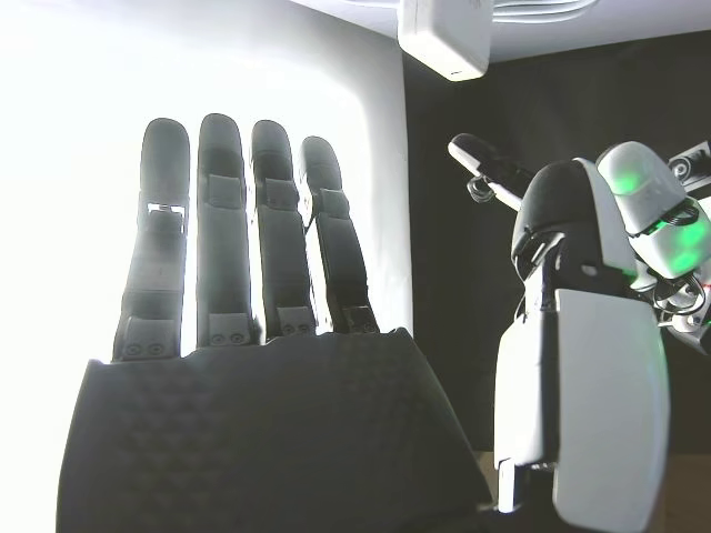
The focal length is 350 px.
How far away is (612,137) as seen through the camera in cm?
66.9

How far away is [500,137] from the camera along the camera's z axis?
2.523 feet
